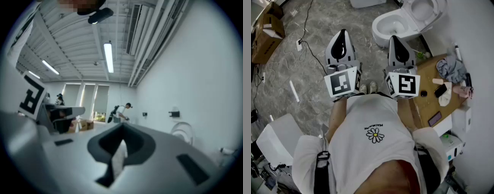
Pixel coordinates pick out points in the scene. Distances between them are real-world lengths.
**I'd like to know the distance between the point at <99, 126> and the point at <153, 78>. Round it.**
Approximately 306 centimetres.

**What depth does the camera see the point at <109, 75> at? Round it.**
Approximately 290 centimetres.

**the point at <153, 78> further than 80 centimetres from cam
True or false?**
True.

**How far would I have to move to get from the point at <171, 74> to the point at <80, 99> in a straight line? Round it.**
Approximately 390 centimetres.

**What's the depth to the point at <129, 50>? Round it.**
Approximately 131 centimetres.

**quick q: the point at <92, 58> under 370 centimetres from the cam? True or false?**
True.

